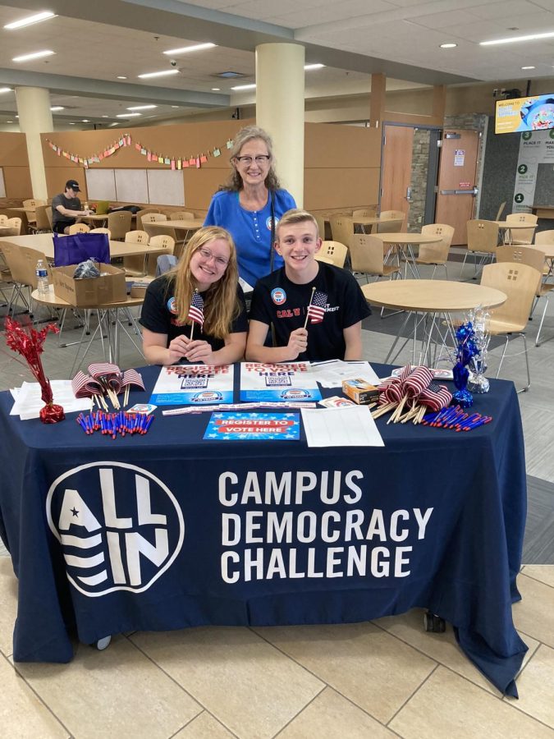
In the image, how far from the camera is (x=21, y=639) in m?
1.52

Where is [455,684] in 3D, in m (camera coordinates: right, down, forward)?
(0.48, 0.85, 1.55)

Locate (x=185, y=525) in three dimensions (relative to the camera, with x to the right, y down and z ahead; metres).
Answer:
(-0.24, 0.41, 1.50)

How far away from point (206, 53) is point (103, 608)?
28.5 feet

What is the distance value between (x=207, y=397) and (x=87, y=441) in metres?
0.37

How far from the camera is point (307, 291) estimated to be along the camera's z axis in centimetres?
214

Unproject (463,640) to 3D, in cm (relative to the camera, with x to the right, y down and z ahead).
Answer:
(53, 77, 163)

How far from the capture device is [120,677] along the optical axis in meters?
1.57

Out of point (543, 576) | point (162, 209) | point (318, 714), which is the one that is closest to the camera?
point (318, 714)

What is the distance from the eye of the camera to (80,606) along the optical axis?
4.99 ft

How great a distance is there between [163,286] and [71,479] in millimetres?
894

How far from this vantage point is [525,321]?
3.58 metres

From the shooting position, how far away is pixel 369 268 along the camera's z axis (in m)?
5.48

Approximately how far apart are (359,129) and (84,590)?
27.9 ft

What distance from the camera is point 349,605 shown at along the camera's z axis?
5.32 ft

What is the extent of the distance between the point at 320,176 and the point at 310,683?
781 cm

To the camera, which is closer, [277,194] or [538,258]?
[277,194]

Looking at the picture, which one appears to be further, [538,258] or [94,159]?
[94,159]

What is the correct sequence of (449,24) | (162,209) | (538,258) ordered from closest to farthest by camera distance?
(538,258) → (449,24) → (162,209)

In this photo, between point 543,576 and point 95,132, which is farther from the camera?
point 95,132

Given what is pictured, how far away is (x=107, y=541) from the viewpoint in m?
1.49

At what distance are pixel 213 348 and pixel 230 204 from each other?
0.73 m

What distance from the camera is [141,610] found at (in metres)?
1.57
